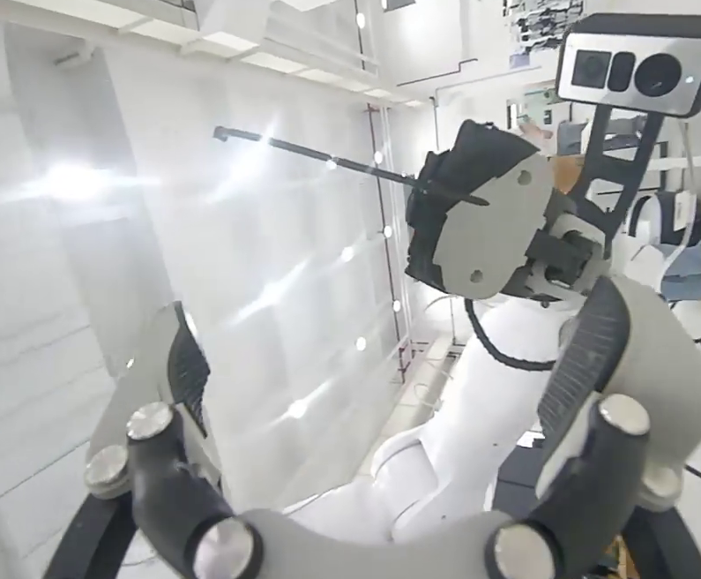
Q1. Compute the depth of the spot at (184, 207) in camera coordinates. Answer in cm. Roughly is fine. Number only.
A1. 479

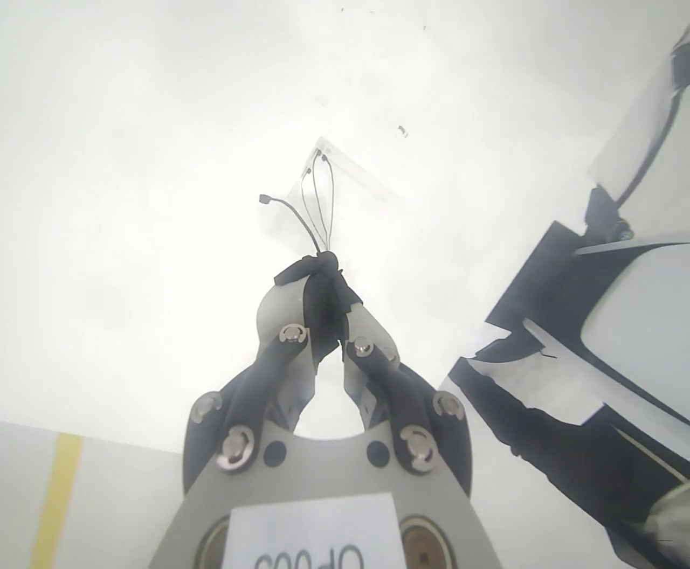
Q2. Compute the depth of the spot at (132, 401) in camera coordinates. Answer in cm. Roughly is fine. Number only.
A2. 30

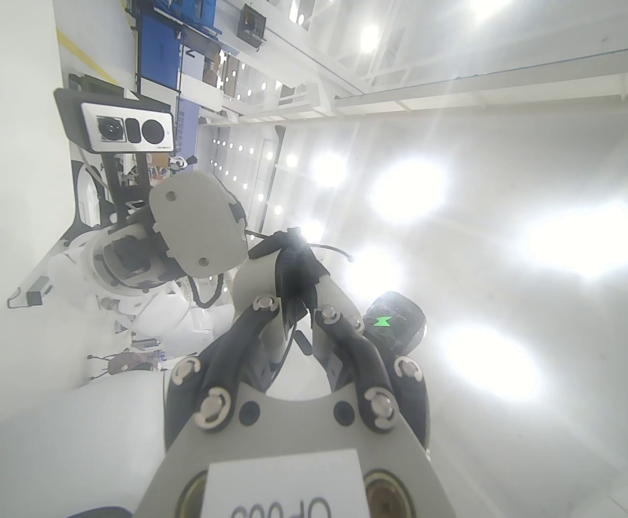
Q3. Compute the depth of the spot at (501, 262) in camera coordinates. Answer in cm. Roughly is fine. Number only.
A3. 286

